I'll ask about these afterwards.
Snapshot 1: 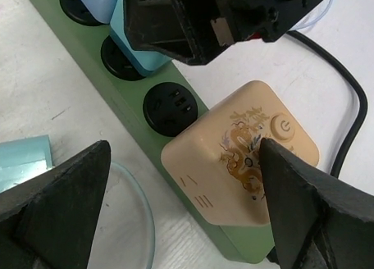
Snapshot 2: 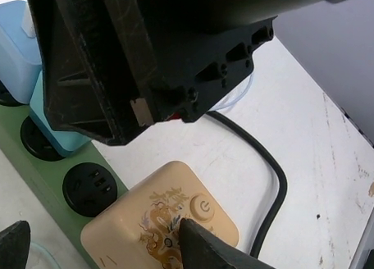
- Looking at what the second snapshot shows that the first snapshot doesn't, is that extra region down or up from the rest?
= up
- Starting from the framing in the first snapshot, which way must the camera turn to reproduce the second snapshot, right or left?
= right
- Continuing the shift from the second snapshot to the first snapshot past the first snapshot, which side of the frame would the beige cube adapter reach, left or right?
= right
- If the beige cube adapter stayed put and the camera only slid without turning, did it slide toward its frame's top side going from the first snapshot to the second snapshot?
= yes
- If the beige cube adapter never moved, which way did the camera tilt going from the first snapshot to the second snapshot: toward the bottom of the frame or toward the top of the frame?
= toward the top of the frame
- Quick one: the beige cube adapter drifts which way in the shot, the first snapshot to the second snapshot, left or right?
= left
